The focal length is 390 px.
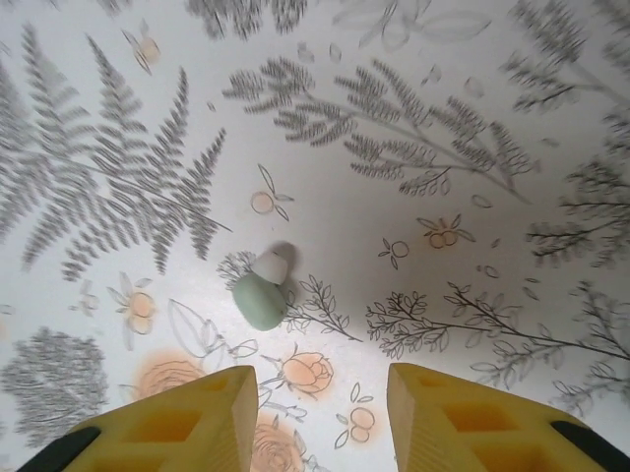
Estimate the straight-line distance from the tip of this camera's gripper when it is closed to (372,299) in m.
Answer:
0.049

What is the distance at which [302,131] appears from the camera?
0.137 m

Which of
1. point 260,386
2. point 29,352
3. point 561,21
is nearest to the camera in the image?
point 561,21

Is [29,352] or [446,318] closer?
[446,318]

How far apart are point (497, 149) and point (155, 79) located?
12.7 cm

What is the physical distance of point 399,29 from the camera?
127 mm

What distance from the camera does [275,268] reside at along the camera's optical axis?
14.1 centimetres

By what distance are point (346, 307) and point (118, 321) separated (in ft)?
0.316

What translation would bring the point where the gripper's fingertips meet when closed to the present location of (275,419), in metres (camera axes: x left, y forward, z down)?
(0.018, 0.055, 0.036)

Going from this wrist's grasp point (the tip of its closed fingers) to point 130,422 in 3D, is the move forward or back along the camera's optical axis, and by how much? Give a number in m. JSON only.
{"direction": "back", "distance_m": 0.028}

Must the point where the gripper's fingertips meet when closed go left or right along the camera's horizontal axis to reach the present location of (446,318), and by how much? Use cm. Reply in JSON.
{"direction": "right", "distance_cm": 4.3}

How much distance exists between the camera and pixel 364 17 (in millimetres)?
129

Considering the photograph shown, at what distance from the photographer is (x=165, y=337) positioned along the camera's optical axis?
15.5 cm

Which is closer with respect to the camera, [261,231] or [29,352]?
[261,231]

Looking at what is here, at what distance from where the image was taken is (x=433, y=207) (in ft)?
0.425

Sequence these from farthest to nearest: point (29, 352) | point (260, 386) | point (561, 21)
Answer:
point (29, 352) > point (260, 386) > point (561, 21)

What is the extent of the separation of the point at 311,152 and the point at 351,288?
0.050m

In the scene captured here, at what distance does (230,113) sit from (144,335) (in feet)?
0.316

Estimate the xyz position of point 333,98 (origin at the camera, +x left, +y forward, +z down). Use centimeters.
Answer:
(-0.5, 13.3, -4.8)

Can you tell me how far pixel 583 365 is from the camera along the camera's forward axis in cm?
12.4

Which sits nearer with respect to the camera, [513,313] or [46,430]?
[513,313]

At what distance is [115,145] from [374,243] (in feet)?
0.359

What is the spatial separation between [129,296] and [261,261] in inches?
2.38

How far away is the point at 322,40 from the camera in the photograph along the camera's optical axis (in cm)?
13.3

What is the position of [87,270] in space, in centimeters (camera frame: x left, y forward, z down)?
(9.7, 16.0, 1.5)

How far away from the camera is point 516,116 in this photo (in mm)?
122

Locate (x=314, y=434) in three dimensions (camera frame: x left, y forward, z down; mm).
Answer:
(1, 145, 75)
